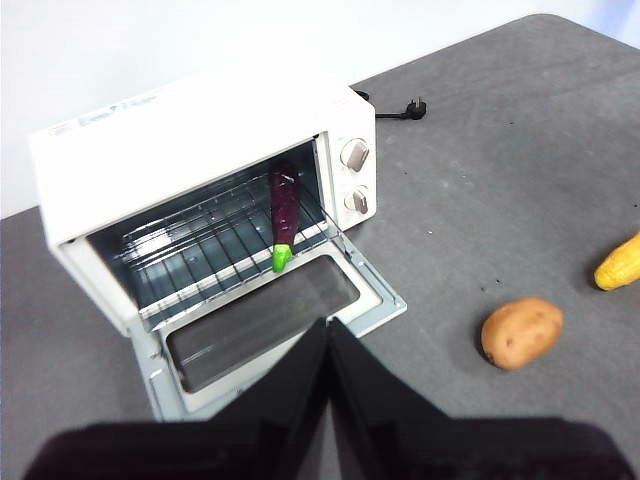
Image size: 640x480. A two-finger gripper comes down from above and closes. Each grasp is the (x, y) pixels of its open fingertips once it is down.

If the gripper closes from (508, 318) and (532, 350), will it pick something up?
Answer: No

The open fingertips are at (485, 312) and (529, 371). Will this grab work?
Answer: Yes

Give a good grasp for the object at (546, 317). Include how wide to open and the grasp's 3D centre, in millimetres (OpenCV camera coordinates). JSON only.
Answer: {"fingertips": [[495, 306], [546, 364]], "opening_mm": 82, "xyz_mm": [212, 103, 502]}

